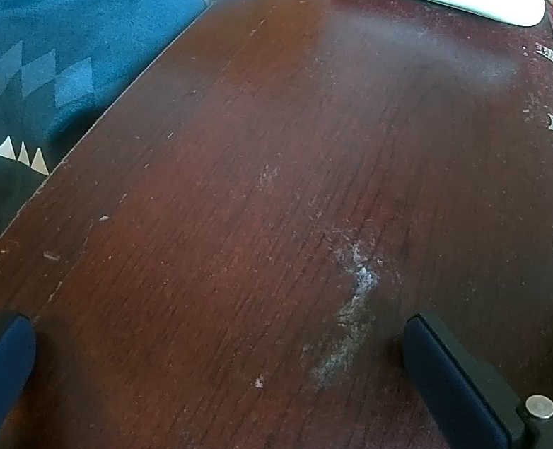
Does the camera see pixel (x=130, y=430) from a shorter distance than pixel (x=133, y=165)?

yep

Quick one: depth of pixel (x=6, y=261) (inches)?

4.2 inches

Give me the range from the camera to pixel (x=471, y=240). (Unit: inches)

5.3 inches

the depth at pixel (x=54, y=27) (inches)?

6.0 inches

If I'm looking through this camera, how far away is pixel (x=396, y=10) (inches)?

8.0 inches

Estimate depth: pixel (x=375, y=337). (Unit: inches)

4.5 inches

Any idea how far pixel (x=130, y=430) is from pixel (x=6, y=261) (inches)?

2.4 inches

